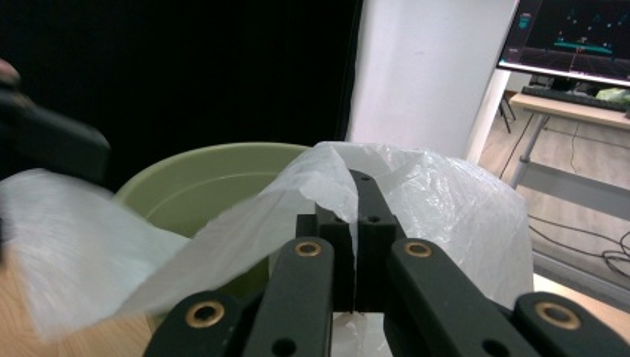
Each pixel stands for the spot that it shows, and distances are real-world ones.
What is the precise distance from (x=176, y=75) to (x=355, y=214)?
1.358 m

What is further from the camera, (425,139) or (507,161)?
(507,161)

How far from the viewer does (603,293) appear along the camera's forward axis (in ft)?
4.614

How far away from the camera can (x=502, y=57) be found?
156.8cm

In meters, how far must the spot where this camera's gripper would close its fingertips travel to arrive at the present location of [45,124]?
0.149

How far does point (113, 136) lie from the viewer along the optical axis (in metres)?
1.160

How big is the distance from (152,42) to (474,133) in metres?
1.644

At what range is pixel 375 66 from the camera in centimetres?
186.7

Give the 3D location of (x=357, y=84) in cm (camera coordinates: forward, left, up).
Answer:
(196.1, -26.1, 56.9)

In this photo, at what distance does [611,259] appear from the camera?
1.634 metres

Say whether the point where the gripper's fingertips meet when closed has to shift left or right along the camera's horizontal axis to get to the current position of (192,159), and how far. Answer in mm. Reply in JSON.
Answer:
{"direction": "left", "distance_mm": 115}

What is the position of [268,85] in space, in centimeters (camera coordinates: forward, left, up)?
(164.7, 23.5, 47.1)

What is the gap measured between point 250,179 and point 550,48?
5.677 feet

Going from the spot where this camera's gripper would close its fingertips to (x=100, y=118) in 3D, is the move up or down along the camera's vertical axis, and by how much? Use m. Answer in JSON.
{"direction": "up", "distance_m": 0.211}

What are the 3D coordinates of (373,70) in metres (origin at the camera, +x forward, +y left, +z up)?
(1.880, -0.346, 0.624)

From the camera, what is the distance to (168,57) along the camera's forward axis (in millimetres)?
1205

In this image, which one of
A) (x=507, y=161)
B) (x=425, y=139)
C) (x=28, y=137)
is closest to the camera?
(x=28, y=137)

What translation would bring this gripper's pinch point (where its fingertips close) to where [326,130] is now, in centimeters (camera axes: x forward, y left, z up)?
(155.7, -5.2, 25.3)

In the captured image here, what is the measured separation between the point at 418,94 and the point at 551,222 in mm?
1122

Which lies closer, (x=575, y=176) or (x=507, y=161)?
(x=575, y=176)

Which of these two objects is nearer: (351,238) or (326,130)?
(351,238)

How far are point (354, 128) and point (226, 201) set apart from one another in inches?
71.80

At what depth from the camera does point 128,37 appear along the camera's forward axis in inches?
42.21

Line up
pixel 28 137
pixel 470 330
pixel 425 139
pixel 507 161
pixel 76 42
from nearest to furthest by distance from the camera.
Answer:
1. pixel 470 330
2. pixel 28 137
3. pixel 76 42
4. pixel 425 139
5. pixel 507 161

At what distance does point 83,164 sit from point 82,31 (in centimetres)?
108.9

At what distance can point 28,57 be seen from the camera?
90.1 cm

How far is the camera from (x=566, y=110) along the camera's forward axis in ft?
4.049
